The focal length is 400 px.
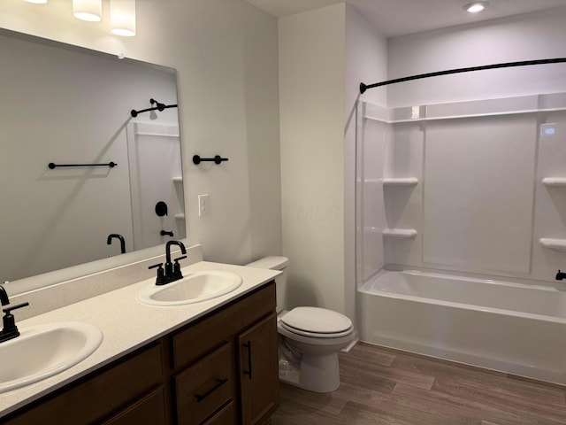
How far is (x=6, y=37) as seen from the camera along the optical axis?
145 cm

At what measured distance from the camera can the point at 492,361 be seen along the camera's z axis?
2674 millimetres

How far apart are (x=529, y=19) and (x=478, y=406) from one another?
9.09 feet

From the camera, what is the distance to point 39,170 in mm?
1561

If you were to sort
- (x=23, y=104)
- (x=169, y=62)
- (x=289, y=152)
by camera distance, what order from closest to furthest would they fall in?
(x=23, y=104) < (x=169, y=62) < (x=289, y=152)

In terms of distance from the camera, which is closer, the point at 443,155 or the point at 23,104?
the point at 23,104

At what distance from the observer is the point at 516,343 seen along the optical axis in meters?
2.59

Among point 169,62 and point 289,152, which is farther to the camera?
point 289,152

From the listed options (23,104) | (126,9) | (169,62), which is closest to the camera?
(23,104)

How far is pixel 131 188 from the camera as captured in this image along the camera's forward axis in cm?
196

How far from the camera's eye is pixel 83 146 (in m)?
1.71

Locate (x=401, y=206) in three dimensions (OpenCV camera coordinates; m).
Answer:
(1.08, -0.05, 3.66)

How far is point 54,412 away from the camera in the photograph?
106 cm

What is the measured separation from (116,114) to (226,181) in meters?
0.87

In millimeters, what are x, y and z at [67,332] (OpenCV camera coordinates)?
(-747, 416, 1390)

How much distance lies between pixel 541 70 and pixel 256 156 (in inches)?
88.9

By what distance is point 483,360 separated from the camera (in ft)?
8.87

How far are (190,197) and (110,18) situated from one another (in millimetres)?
960

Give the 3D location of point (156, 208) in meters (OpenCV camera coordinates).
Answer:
(-0.66, -0.02, 2.11)

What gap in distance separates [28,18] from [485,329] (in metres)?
3.01

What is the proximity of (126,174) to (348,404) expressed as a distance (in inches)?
70.1

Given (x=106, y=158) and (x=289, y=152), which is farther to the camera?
(x=289, y=152)

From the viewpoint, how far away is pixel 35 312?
1.54 meters
